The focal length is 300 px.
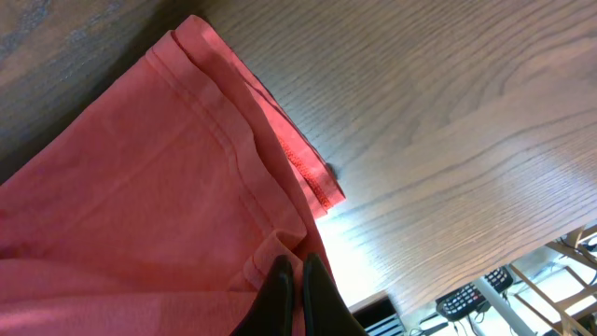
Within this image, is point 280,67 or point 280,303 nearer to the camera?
point 280,303

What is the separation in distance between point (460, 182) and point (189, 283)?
0.26 metres

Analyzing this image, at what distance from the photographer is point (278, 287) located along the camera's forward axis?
0.230ft

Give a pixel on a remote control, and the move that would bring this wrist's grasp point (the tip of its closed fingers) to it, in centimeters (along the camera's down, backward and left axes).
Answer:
(466, 299), offset (64.1, -143.5, -87.3)

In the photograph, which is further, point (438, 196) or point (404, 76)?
point (438, 196)

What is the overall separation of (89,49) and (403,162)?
239 millimetres

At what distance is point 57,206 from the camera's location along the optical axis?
19.9 centimetres

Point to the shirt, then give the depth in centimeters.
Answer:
(141,187), 20.2 centimeters

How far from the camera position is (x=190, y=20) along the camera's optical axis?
0.17 m

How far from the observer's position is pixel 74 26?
0.528ft

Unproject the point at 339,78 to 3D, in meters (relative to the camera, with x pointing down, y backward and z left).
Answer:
(-0.061, -0.210, -0.030)

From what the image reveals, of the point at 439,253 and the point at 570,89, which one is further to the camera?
the point at 439,253

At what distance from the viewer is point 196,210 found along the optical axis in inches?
8.20

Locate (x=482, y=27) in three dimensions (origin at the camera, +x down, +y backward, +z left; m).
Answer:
(-0.100, -0.215, -0.134)

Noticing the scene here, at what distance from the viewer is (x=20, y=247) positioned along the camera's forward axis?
0.666 ft

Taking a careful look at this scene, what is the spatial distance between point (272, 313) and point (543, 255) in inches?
94.92

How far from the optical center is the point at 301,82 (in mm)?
206

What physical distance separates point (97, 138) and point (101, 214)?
5.4 cm

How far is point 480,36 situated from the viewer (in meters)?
0.22
